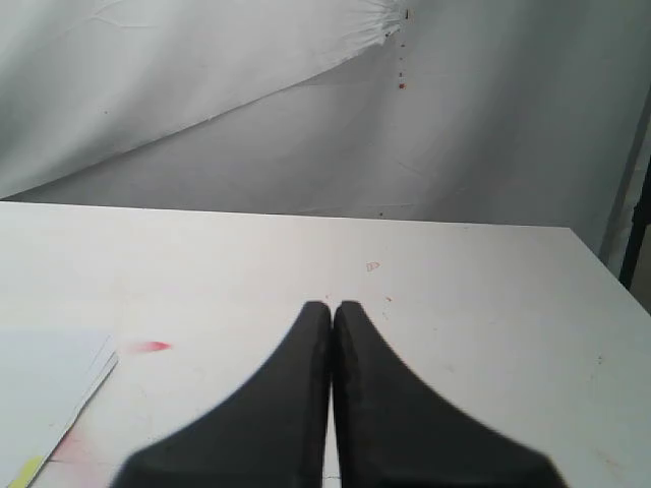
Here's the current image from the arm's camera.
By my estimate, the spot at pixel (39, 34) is 83 cm from the camera.
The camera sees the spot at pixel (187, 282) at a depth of 53 cm.
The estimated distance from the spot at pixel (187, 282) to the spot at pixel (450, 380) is 28 cm.
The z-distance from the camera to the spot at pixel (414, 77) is 87 cm.
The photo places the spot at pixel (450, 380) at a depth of 41 cm.
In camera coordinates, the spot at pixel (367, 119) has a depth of 90 cm.
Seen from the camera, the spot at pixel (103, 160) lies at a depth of 93 cm.
